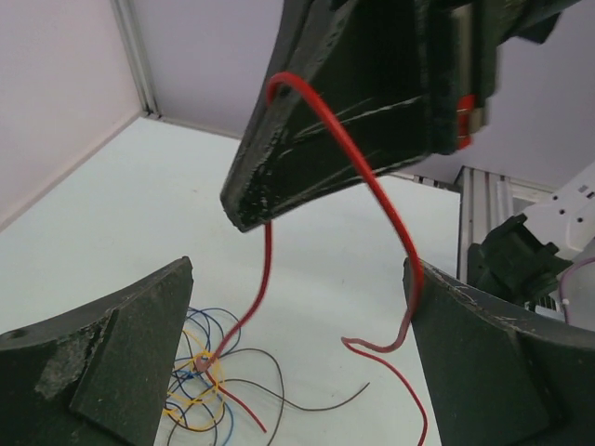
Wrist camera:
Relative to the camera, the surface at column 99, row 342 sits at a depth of 8.1 centimetres.
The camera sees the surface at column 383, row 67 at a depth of 13.1 centimetres.
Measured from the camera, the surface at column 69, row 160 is 69.4 centimetres away.
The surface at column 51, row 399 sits 6.6 centimetres from the camera.
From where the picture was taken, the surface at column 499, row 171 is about 72.1 centimetres away.
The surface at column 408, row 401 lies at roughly 43.0 centimetres from the camera.
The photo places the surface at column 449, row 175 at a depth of 75.8 centimetres.
